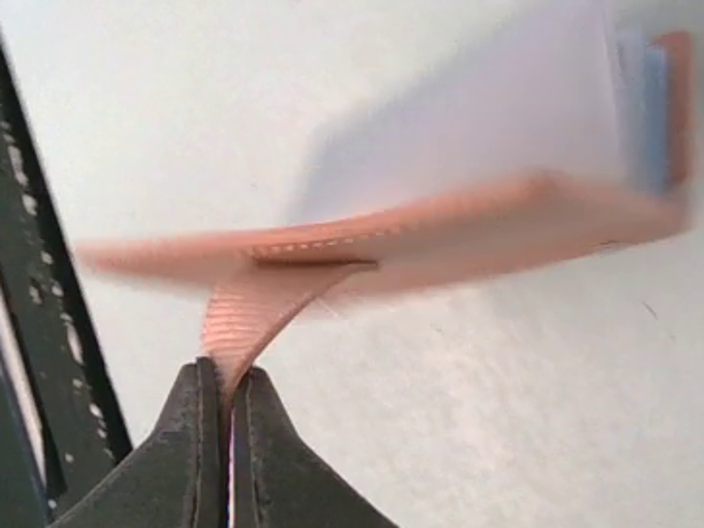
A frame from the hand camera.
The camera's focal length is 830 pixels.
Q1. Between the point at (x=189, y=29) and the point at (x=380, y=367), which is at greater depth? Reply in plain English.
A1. Probably the point at (x=189, y=29).

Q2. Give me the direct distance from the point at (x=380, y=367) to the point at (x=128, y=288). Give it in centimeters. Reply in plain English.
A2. I'd say 13.5 centimeters.

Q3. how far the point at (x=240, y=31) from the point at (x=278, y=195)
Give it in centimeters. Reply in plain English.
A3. About 6.7 centimeters apart.

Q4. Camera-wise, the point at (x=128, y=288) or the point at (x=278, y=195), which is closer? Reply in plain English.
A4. Looks like the point at (x=278, y=195).

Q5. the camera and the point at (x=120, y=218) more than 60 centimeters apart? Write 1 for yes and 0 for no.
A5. 0

